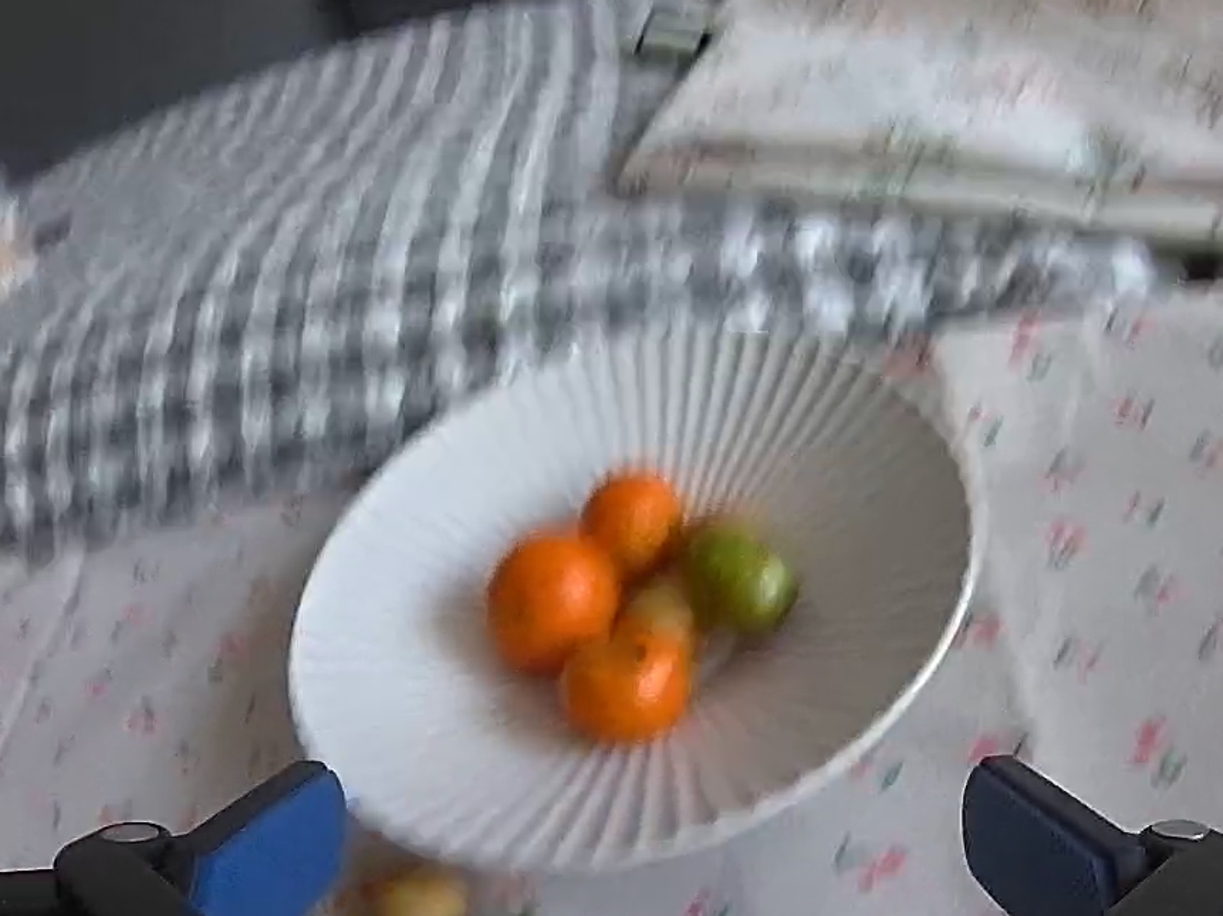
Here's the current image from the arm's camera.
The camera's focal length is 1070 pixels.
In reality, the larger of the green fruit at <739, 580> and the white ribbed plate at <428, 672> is the white ribbed plate.
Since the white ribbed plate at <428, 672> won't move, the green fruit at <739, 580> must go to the left in the image to meet it.
